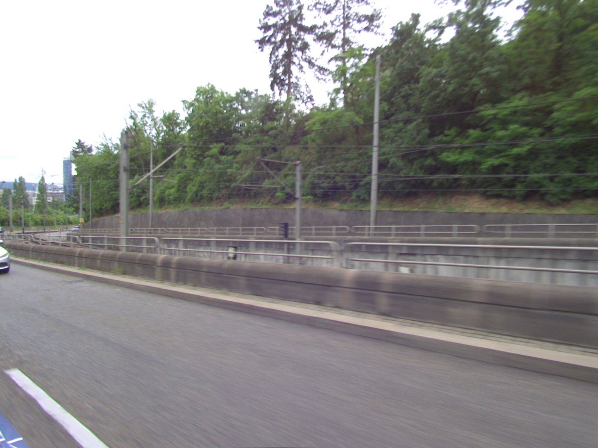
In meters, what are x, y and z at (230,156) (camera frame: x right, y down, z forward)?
(-8.25, -7.76, 44.04)

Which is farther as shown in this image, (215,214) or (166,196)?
(166,196)

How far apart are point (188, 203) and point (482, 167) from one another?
31543 mm

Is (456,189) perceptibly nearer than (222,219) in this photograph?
Yes

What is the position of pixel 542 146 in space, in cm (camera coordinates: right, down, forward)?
(1239, -384, 1964)

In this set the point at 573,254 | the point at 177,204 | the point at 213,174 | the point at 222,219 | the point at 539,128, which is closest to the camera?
the point at 573,254

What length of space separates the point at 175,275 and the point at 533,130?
20253 mm

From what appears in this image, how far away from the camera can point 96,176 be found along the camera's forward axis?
202 feet

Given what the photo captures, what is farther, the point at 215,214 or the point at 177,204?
the point at 177,204

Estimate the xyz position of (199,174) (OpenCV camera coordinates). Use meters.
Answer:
(-11.21, -5.39, 41.49)

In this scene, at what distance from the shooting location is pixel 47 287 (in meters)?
8.96

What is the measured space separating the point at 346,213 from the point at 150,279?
715 inches

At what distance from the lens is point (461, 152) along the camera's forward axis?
23062 millimetres

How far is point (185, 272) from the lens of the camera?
8.24 m

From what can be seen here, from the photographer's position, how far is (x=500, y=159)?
68.3 feet

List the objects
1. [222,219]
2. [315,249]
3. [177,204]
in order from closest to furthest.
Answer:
[315,249] → [222,219] → [177,204]

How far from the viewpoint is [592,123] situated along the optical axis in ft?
68.2

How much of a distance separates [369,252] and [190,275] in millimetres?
9115

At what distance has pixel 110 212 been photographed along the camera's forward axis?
64613 mm

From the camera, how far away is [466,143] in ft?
74.5

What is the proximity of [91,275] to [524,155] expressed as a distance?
69.8 ft

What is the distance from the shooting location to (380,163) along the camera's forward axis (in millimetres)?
26863

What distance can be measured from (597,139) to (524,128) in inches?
129
